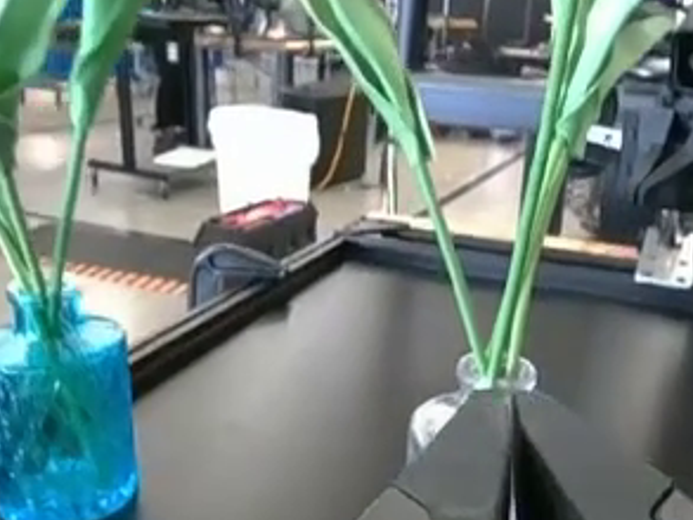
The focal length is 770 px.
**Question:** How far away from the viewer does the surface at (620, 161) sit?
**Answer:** Estimated at 457 millimeters.

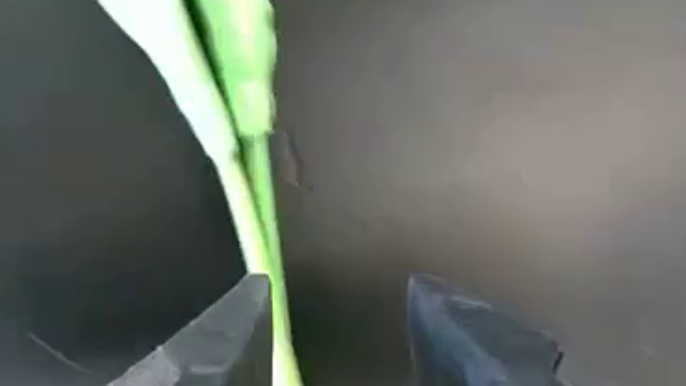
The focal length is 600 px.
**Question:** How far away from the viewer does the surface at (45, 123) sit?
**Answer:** Estimated at 127 millimeters.

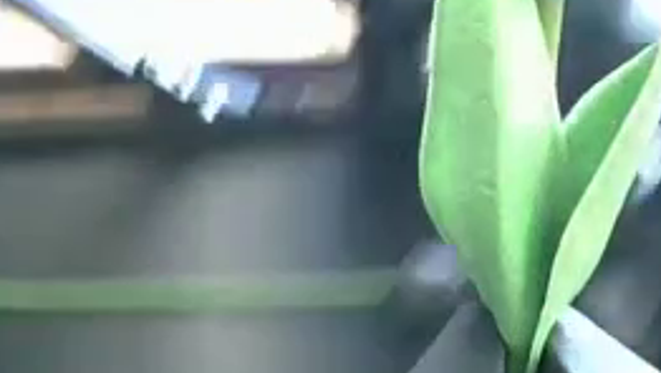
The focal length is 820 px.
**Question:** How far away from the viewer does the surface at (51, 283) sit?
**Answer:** Estimated at 476 millimeters.

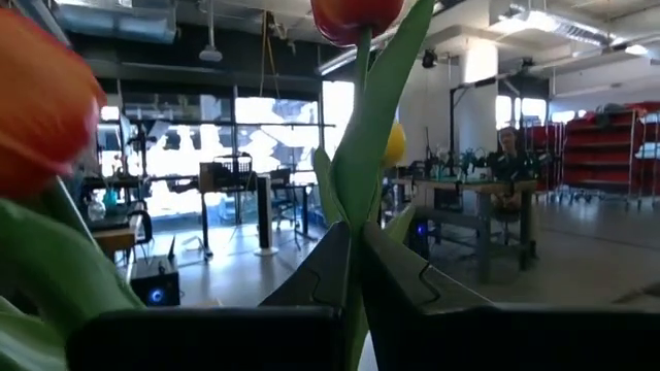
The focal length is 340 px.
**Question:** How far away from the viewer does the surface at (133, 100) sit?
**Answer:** Estimated at 4172 millimeters.

